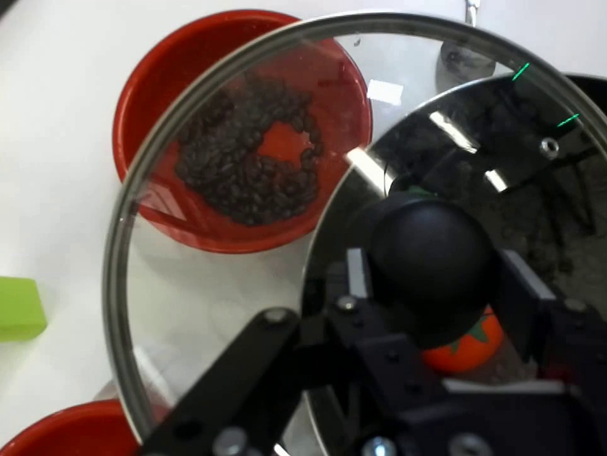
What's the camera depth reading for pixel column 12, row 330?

31.9cm

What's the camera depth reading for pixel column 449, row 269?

15.0cm

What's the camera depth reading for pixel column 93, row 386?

33.3cm

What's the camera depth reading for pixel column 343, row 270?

15.4cm

